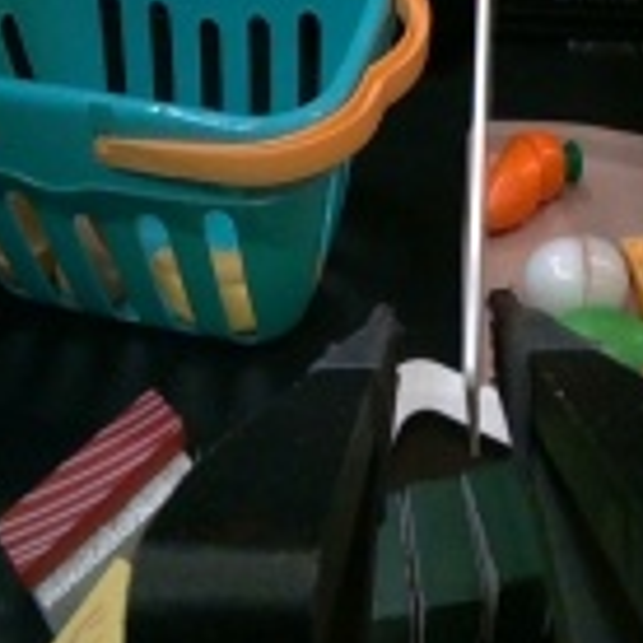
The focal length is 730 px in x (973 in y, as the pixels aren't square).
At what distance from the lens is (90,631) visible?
269 millimetres

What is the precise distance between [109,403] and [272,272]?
10.1 centimetres

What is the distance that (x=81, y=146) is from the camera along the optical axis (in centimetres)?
28.8

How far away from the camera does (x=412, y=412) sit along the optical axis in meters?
0.317

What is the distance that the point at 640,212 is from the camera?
1.485ft

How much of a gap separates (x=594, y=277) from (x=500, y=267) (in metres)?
0.068

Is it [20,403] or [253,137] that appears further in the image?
[20,403]

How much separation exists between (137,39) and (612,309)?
0.987 feet

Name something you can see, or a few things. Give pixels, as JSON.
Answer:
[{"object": "teal basket", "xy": [118, 95]}]

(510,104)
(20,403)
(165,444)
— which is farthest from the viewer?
(510,104)

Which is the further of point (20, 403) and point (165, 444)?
point (20, 403)

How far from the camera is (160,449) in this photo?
0.313 m

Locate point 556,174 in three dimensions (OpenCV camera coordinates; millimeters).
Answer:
(146, -68, 436)

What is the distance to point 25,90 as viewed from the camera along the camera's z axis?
0.284m

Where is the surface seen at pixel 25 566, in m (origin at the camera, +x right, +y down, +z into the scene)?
(-0.108, 0.066, 0.285)

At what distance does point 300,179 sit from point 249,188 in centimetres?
2.0

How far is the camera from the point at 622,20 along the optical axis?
59.2 cm

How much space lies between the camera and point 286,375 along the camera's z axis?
0.377 m
